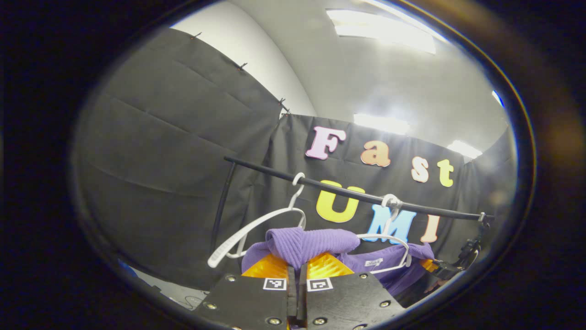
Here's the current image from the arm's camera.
### Give the depth of the spot at pixel [274, 66] relative to the camera.
Depth: 1.432 metres.

### How far from the camera would you say the spot at pixel [225, 224] is?
About 0.864 metres from the camera.

### how much deeper in the frame is the spot at pixel [302, 95] than the spot at pixel [243, 223]
1.477 metres more distance.

### Taking 1.3 metres as the threshold, is the spot at pixel [378, 164] beyond it from the camera? Yes or no?
no

### Is it more than 1 metre from the camera to the spot at pixel [196, 150]? Yes or no?
no

### camera to the spot at pixel [335, 271] distance pls
It's 0.077 metres away.

### Please give distance of the spot at pixel [225, 224] from the spot at pixel [302, 95].
I'd say 2.610 metres.

